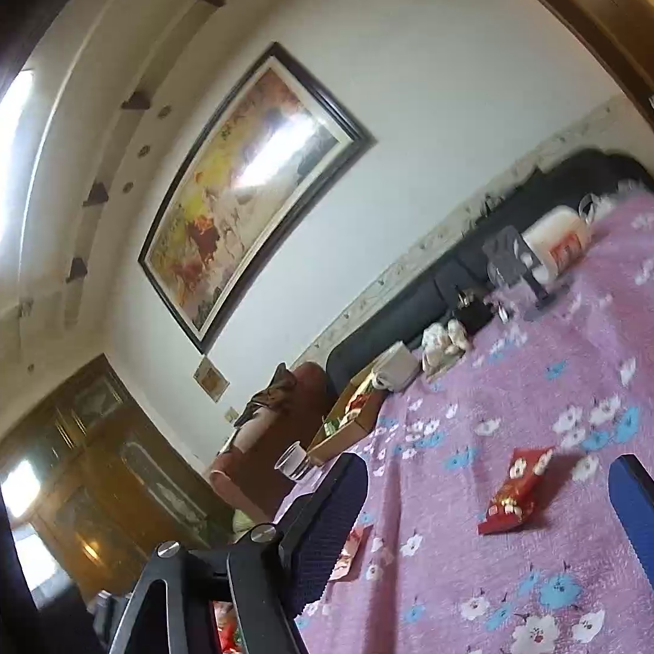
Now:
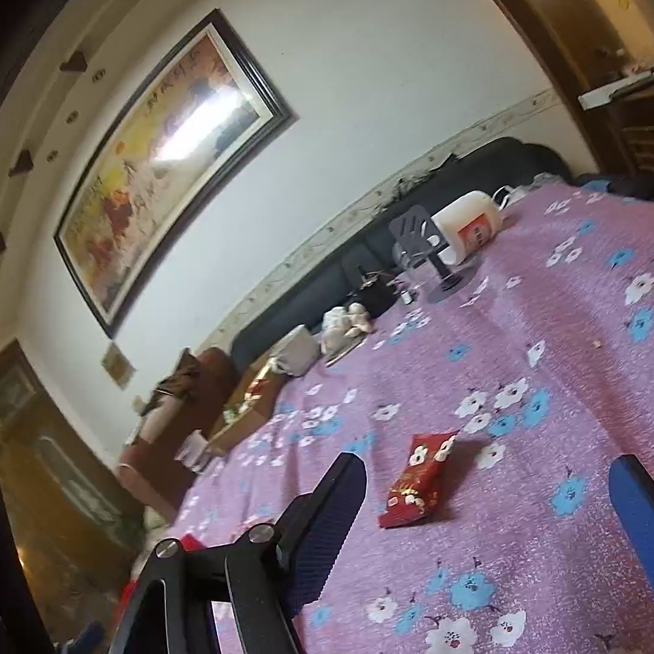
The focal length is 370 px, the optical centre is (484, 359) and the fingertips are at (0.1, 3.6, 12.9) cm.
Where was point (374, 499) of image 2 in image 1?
[474, 507]
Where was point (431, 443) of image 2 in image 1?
[530, 457]
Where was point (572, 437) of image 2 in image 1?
out of view
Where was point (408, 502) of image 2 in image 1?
[507, 511]
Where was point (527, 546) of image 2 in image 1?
[612, 552]
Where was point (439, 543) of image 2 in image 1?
[532, 548]
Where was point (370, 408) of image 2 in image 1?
[472, 422]
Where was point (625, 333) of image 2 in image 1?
out of view
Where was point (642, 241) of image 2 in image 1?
out of view
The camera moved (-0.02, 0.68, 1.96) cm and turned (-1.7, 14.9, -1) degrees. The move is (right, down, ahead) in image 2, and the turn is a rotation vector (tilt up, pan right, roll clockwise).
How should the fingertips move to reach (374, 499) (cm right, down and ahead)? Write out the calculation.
Match in image 1: (474, 507)
Lens distortion: too large to triangulate
Depth ≈ 24.0 cm
Right of the camera ≈ -7.8 cm
Down from the camera ≈ 10.0 cm
From the fingertips = (right, down, depth) - fingertips = (-7.8, 10.0, 24.0) - (0.1, 3.6, 12.9) = (-7.9, 6.4, 11.1) cm
Would the fingertips close on that exact spot? no
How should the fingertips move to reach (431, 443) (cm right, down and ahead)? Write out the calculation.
Match in image 1: (530, 457)
Lens distortion: small
Without the rotation = (530, 457) rotated by (1.7, -14.9, 1) degrees = (432, 445)
Shift in y = 445 - 443 = 2 px, too small to triangulate
Depth ≈ 23.6 cm
Right of the camera ≈ -3.5 cm
Down from the camera ≈ 5.5 cm
From the fingertips = (right, down, depth) - fingertips = (-3.5, 5.5, 23.6) - (0.1, 3.6, 12.9) = (-3.6, 1.9, 10.7) cm
Would the fingertips close on that exact spot? no
